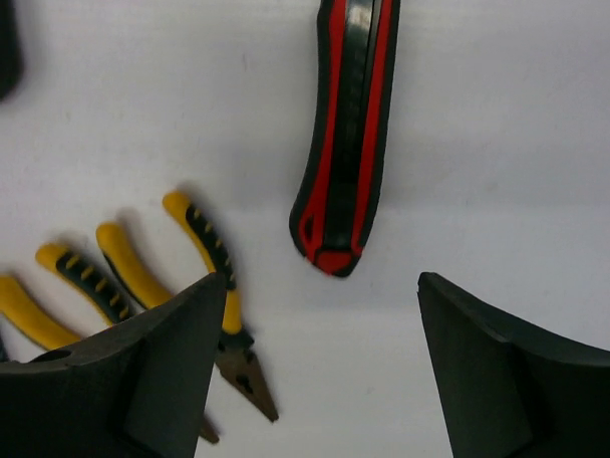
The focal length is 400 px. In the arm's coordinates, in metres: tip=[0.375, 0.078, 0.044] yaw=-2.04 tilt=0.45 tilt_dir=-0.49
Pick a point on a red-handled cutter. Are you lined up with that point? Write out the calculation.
Red-handled cutter: at (351, 107)
Spot straight below the gripper: (320, 234)
Gap right in the picture ≈ 0.014 m
Gap up in the picture ≈ 0.059 m
Picture right, in the arm's axes = (cos(yaw), sin(yaw)) = (cos(-2.04), sin(-2.04)) = (-0.452, -0.892)
Picture up, in the arm's axes = (-sin(yaw), cos(yaw)) = (0.892, -0.452)
Move = gap right × picture right + gap up × picture up = 0.014 × (-0.452, -0.892) + 0.059 × (0.892, -0.452) = (0.046, -0.039) m
New position = tip + move = (0.375, 0.078) + (0.046, -0.039) = (0.421, 0.039) m
Distance to move = √(0.046² + (-0.039)²) = 0.060 m
Lined up (within 0.02 m)? 0.060 ≥ 0.02, so no
